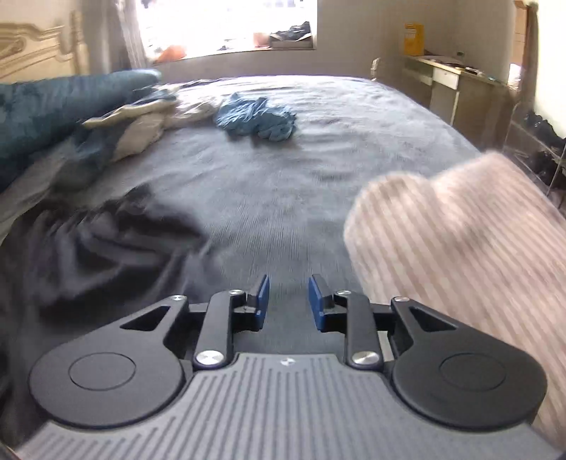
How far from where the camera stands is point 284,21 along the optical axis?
6.341ft

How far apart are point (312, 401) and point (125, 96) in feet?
4.84

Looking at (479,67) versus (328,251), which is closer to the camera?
(328,251)

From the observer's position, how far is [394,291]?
160 mm

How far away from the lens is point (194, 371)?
55 millimetres

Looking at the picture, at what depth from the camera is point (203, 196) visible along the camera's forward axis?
0.38 meters

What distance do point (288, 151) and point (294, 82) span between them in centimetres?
67.7

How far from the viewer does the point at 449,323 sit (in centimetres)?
6.7

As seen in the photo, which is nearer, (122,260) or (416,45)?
(122,260)

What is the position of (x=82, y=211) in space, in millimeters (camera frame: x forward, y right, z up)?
(335, -337, 19)

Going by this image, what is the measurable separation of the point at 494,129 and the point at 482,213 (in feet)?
5.16

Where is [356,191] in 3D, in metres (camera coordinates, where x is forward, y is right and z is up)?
(0.362, 0.096, 0.043)

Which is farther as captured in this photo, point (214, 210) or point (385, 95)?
point (385, 95)

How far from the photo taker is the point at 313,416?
4.1 centimetres

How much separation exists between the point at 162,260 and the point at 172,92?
0.65 metres

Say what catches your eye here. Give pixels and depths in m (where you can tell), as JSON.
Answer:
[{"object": "window", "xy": [226, 28]}, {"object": "bed", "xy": [318, 141], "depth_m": 0.501}]

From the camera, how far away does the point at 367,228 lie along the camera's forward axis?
19.9cm

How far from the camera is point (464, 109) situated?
3.725 feet
